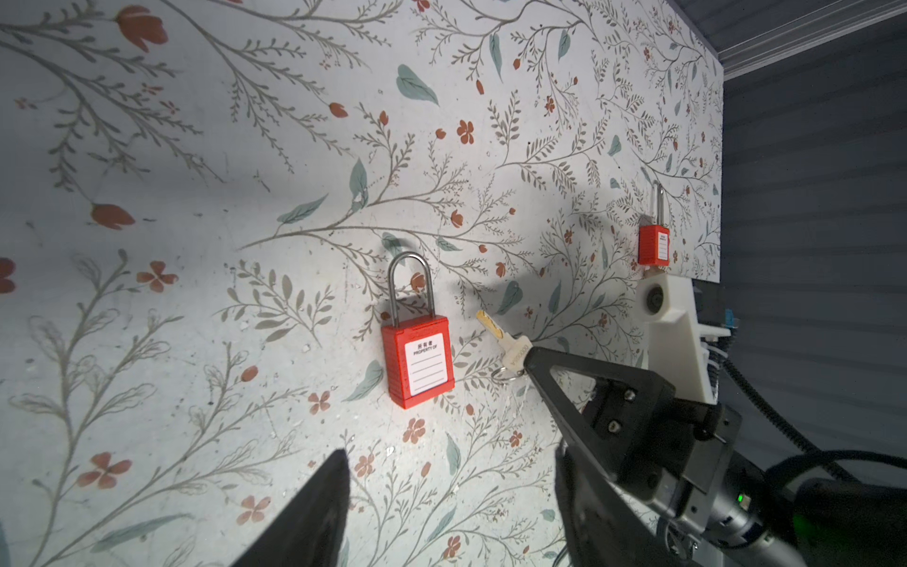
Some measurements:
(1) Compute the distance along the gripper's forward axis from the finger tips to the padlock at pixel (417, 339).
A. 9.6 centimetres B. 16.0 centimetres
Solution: A
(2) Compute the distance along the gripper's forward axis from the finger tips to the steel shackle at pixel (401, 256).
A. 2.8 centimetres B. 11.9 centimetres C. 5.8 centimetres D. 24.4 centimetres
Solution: B
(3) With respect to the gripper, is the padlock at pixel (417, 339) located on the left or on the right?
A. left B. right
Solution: A
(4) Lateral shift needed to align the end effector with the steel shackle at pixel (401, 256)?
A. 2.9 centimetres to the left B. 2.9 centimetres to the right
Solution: A
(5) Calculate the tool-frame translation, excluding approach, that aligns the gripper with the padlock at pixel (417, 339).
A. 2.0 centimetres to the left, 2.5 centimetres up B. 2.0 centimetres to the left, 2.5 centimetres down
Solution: B
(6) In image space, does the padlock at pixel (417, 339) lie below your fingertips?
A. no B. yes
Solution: A
